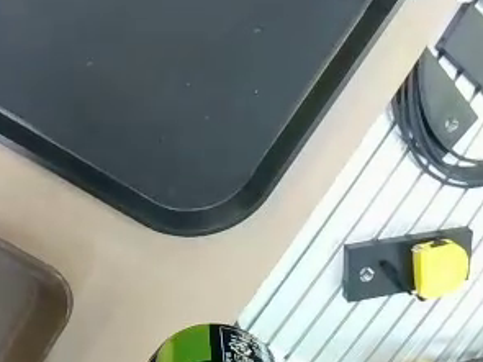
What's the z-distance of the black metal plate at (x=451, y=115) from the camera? 21.3 in
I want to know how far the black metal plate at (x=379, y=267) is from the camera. 23.4 in
